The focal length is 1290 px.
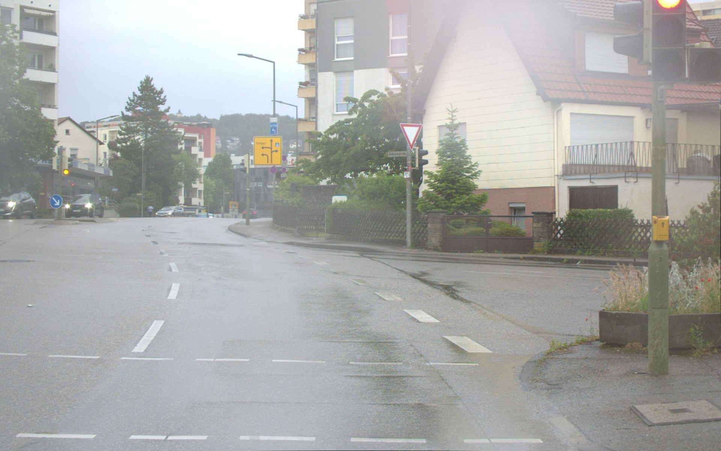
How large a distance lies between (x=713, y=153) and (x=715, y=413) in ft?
106

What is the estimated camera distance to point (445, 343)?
44.8 feet

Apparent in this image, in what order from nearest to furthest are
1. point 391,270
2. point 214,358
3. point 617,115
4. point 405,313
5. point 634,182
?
point 214,358
point 405,313
point 391,270
point 634,182
point 617,115

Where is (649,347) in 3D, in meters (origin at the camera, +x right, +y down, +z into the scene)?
(2.63, 1.14, 11.62)

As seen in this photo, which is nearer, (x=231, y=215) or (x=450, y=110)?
(x=450, y=110)

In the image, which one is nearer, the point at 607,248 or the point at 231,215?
the point at 607,248

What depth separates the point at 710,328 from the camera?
11365 millimetres

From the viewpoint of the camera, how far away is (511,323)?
15672 millimetres

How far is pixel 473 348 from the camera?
13.2 m

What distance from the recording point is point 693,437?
26.1 ft

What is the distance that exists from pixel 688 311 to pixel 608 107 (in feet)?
87.7

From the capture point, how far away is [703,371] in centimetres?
1056

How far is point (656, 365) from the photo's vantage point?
35.8ft

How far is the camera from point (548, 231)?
33.7 metres

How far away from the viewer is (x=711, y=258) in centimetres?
1298

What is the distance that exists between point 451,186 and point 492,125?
4518mm

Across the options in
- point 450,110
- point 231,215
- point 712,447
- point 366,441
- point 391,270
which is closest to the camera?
point 712,447

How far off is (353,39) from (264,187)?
952cm

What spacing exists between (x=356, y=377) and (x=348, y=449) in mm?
3060

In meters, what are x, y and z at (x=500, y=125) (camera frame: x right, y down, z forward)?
(4.47, -2.96, 40.32)

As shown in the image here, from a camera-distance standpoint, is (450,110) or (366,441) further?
(450,110)

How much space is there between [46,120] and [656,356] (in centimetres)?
7136

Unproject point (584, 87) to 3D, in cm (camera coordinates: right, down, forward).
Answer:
(662, -389, 3764)
